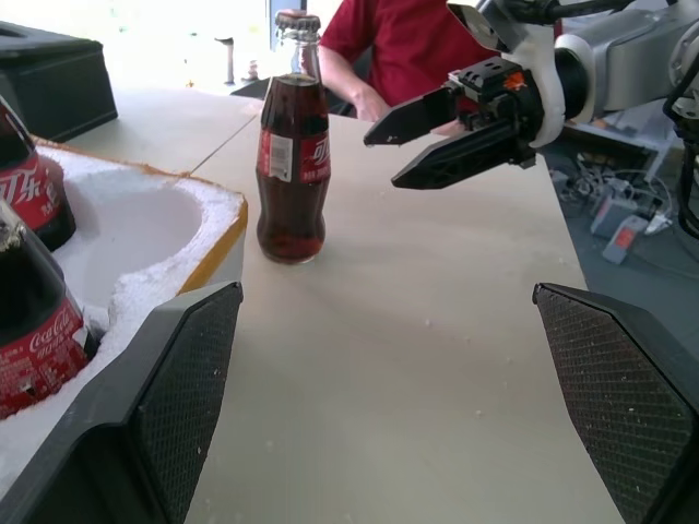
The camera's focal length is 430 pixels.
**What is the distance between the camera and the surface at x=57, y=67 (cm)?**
about 43.4 centimeters

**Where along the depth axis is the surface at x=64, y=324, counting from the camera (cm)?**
about 15.3 centimeters

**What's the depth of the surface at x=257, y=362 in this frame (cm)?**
about 27.4 centimeters

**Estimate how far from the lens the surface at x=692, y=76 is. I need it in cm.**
about 25.4 centimeters

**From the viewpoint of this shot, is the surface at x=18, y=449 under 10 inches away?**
yes

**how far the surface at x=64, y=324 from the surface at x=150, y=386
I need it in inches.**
about 4.6 inches

